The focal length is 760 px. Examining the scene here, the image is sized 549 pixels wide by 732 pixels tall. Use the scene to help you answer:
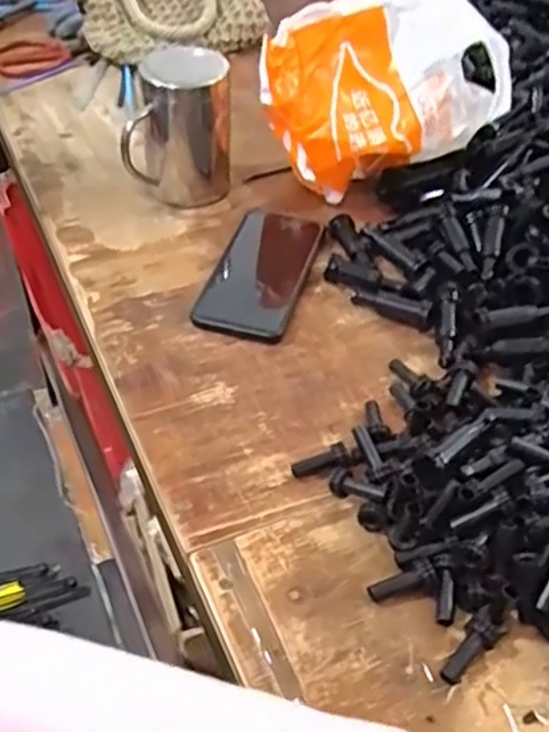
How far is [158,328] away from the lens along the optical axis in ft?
1.941

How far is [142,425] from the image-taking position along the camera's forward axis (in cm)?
51.6

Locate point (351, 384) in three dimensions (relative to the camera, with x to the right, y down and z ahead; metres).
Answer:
(0.055, 0.014, 0.555)

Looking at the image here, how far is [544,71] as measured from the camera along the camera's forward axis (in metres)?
0.793

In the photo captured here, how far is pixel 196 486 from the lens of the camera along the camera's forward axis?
1.595 ft

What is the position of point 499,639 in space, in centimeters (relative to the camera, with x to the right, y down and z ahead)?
(12.4, 15.2, 42.4)

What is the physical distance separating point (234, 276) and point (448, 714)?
488 mm

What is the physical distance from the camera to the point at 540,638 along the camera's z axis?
0.427 meters

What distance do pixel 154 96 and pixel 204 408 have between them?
282mm

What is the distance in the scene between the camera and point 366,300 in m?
0.612

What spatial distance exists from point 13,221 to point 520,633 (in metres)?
0.916

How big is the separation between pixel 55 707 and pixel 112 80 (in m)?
0.744

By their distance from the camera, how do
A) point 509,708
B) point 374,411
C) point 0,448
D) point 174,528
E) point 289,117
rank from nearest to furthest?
1. point 509,708
2. point 174,528
3. point 374,411
4. point 289,117
5. point 0,448

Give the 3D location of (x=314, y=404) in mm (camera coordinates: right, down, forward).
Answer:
(28, 28, 541)

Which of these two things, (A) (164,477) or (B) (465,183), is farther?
(B) (465,183)

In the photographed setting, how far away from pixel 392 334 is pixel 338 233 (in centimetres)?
12.6

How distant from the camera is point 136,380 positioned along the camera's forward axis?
1.788 ft

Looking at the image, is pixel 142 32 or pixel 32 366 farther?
pixel 32 366

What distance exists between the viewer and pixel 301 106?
625mm

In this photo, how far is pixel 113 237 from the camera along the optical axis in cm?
66.7

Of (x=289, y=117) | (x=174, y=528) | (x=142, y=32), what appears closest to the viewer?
(x=174, y=528)

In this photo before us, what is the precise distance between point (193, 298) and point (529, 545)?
319 mm

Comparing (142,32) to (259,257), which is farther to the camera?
(142,32)
